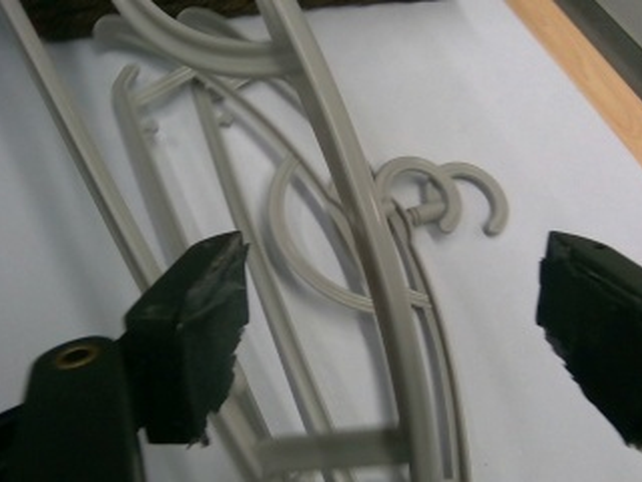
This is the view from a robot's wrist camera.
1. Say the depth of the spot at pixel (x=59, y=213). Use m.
The camera is 0.270 m from the spot at pixel (x=59, y=213).
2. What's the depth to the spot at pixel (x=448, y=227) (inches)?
11.3 in or so.
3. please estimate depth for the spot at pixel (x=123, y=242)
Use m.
Its depth is about 0.267 m.
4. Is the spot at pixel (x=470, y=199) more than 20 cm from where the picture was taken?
Yes.
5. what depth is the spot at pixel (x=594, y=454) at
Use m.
I'd estimate 0.241 m.
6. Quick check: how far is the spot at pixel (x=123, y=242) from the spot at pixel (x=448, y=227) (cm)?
20.3 cm or so.
